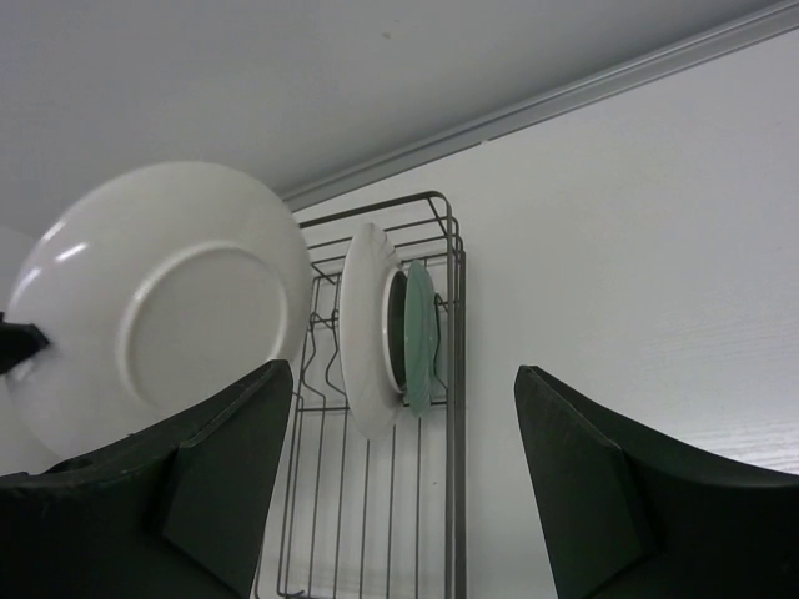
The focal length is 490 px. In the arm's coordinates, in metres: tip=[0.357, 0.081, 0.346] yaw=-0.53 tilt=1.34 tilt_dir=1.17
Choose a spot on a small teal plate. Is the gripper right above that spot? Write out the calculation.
Small teal plate: pixel (420, 335)
Going straight down, the gripper lands at: (590, 484)
Error right in the image ≈ -0.102 m
Error up in the image ≈ 0.114 m
Image right, in the arm's axes = (cos(yaw), sin(yaw)) = (cos(-0.53), sin(-0.53)) = (0.863, -0.506)
Image up, in the arm's axes = (-sin(yaw), cos(yaw)) = (0.506, 0.863)
Move = error right · image right + error up · image up = -0.102 · (0.863, -0.506) + 0.114 · (0.506, 0.863) = (-0.030, 0.150) m
Target = tip + move = (0.357, 0.081) + (-0.030, 0.150) = (0.327, 0.231) m
Distance to move = √((-0.030)² + 0.150²) = 0.153 m
Lined up (within 0.02 m)? 0.153 ≥ 0.02, so no
